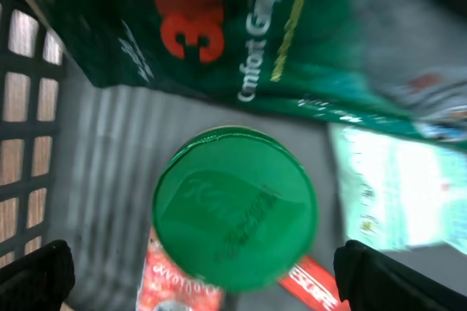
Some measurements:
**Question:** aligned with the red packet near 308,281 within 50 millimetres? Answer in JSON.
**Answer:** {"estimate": false}

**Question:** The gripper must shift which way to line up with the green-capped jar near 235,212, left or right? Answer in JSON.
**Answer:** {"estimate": "right"}

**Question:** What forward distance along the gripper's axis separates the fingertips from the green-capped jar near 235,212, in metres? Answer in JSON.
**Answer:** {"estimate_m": 0.02}

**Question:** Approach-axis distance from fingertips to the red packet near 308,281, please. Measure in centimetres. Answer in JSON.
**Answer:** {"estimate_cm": 6}

